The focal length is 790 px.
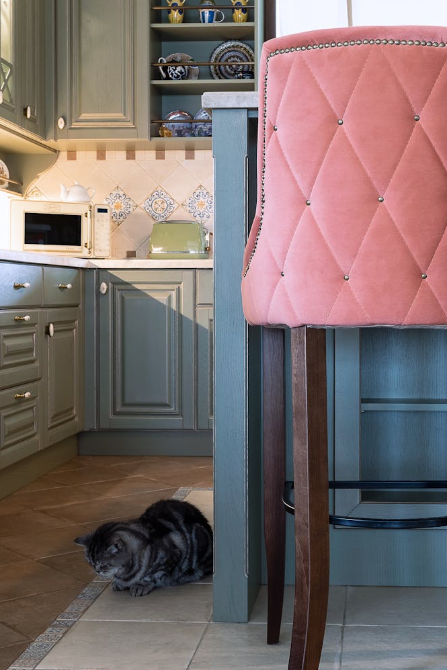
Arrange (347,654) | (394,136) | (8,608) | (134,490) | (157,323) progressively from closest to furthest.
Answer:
(394,136) → (347,654) → (8,608) → (134,490) → (157,323)

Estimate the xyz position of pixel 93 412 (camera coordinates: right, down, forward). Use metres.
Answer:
(-0.62, 0.37, 3.78)

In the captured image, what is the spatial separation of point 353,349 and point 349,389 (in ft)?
0.31

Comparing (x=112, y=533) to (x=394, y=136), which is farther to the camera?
(x=112, y=533)

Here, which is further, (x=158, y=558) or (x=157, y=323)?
(x=157, y=323)

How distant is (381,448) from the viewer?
73.7 inches

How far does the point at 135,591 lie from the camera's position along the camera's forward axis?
1.90 meters

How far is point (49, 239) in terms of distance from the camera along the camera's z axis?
397 centimetres

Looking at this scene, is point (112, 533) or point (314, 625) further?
point (112, 533)

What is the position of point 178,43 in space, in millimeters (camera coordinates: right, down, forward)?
(-245, -1587, 4320)

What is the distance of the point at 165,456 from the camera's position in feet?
12.5

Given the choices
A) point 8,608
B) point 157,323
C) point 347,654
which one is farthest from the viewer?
point 157,323

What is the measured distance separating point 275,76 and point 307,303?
0.36m

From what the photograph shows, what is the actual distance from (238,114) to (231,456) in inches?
28.9

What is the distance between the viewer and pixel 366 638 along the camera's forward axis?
1602 millimetres

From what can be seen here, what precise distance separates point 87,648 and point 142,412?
7.22 feet

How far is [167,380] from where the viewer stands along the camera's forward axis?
375cm

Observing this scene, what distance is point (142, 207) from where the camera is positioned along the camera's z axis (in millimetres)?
4331

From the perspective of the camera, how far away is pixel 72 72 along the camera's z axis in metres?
4.10

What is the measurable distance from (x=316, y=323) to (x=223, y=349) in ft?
1.66

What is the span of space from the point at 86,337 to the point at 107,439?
0.51 m

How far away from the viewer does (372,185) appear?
1.19m

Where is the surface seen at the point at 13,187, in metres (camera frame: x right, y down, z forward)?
(-1.14, -0.80, 4.35)
